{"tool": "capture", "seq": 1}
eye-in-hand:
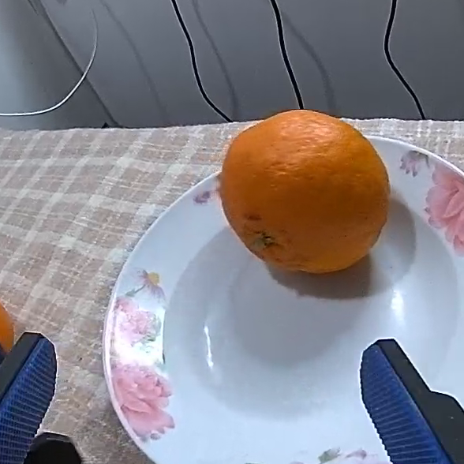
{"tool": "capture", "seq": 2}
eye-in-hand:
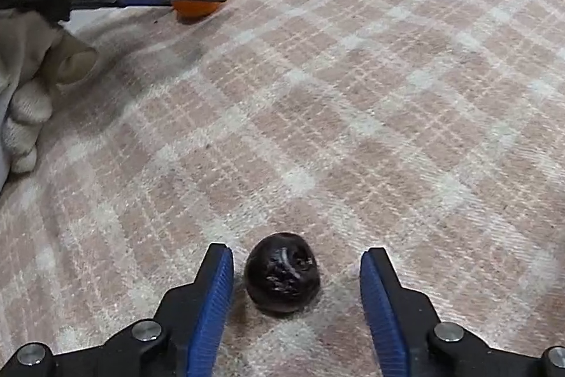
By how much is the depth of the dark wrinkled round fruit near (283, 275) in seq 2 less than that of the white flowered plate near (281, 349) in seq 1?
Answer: 4 inches
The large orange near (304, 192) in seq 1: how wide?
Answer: about 3 inches
